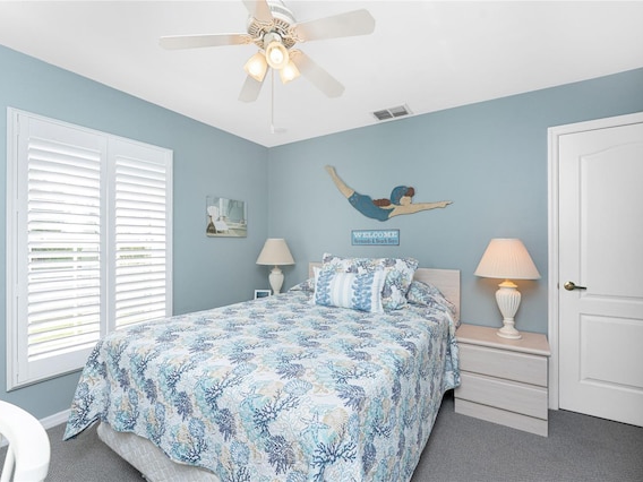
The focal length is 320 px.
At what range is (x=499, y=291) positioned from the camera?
2.44 m

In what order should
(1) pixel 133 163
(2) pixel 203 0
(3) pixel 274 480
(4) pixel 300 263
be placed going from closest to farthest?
(3) pixel 274 480 → (2) pixel 203 0 → (1) pixel 133 163 → (4) pixel 300 263

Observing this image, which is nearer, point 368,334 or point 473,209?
point 368,334

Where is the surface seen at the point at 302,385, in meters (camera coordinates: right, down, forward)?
(-0.07, 0.56, 1.22)

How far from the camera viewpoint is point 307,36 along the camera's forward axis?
153cm

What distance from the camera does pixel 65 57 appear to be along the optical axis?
2234 millimetres

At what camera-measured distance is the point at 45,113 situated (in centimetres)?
230

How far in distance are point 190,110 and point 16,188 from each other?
1521 mm

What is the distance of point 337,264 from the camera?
9.67 feet

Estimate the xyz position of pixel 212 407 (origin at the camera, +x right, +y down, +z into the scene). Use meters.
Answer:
(-0.44, 0.68, 1.30)

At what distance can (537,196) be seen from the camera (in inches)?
101

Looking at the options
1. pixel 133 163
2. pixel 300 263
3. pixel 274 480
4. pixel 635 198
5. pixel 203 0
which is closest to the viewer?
pixel 274 480

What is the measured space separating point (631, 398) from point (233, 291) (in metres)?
3.62

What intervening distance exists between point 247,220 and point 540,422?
334cm

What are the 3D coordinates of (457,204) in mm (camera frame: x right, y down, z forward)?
(1272, -342, 2922)

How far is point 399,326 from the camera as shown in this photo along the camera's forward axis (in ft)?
6.64

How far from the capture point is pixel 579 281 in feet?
7.98

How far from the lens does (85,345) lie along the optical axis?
8.09 ft

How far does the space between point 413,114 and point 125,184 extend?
8.91ft

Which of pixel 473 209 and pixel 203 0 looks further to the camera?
pixel 473 209

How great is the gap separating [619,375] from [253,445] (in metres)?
2.69

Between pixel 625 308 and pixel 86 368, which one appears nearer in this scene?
pixel 86 368

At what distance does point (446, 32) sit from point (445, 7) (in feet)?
0.71
